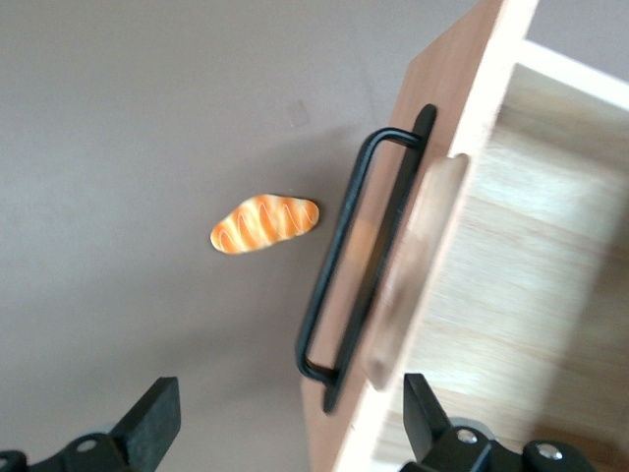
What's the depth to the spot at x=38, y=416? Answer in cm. 49.3 cm
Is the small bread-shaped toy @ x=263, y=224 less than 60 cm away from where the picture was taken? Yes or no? yes
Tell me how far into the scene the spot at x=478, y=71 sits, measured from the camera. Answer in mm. 182 mm
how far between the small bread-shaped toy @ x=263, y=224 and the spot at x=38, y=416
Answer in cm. 38.8 cm
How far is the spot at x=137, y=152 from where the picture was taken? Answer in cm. 45.5 cm
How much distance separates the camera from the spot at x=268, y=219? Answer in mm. 458 mm
